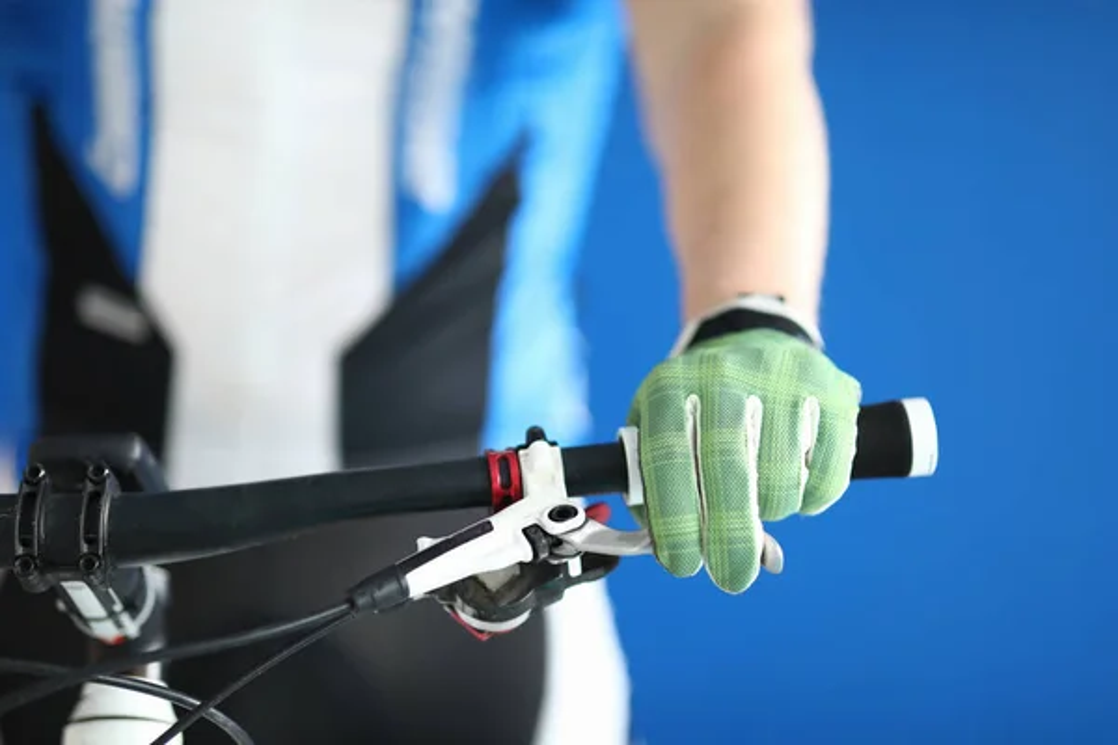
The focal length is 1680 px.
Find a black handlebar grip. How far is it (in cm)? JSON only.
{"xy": [872, 459], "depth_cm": 69.3}
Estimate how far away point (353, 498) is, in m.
0.667
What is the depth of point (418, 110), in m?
0.968
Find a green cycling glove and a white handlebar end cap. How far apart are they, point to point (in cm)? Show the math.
Green cycling glove: at (740, 442), depth ≈ 67.9 cm
White handlebar end cap: at (923, 436), depth ≈ 67.6 cm
Difference across the image ≈ 7.3 cm
Depth difference = 67.9 − 67.6 = 0.3 cm
Distance = √(difference across the image² + depth difference²) = √(7.3² + 0.3²) = 7.3 cm
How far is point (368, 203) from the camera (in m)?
0.972
